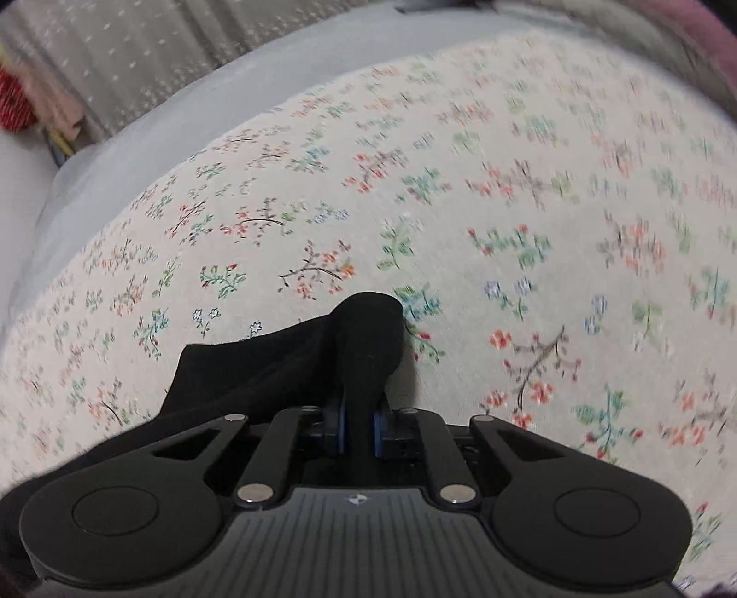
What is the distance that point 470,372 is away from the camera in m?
0.15

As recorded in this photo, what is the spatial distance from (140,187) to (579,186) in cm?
53.4

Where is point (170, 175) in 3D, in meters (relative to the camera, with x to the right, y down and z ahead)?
(-0.244, -0.184, 0.373)

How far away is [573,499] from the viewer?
2.07 inches

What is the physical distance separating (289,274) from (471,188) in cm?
13.1

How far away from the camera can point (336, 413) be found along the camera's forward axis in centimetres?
10.6

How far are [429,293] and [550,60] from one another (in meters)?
0.39

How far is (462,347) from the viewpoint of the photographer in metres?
0.16

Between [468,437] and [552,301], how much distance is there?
10.1 cm

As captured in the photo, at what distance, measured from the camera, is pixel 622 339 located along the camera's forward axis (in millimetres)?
130

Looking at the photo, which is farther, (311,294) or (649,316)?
(311,294)

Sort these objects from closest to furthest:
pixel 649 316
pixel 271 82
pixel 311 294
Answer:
pixel 649 316 < pixel 311 294 < pixel 271 82

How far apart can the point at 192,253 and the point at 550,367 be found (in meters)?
0.27

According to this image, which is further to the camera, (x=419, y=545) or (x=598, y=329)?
(x=598, y=329)

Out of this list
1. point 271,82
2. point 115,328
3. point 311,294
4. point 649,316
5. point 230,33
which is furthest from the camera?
point 230,33

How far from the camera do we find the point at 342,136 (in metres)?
0.29

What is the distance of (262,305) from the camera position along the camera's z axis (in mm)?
208

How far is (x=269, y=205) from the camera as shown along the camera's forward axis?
0.26m

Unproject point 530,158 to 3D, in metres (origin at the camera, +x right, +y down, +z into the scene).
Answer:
(0.124, -0.114, 0.207)

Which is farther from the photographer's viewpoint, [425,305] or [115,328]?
[115,328]

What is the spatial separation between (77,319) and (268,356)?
28.5 centimetres

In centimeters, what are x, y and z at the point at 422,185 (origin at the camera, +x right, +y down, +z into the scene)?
(4.4, -9.0, 22.1)

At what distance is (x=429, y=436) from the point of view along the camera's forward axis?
0.08 metres
